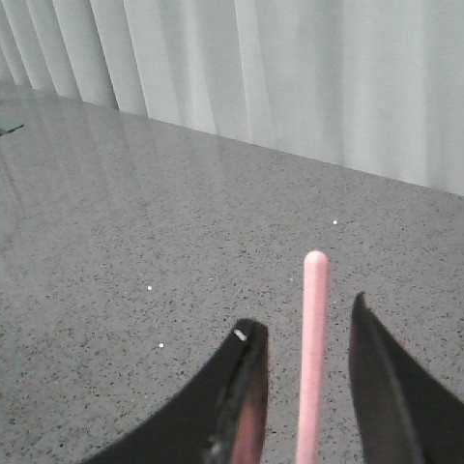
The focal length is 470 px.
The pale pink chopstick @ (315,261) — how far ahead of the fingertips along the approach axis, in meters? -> 0.008 meters
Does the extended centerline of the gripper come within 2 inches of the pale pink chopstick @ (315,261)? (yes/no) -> yes
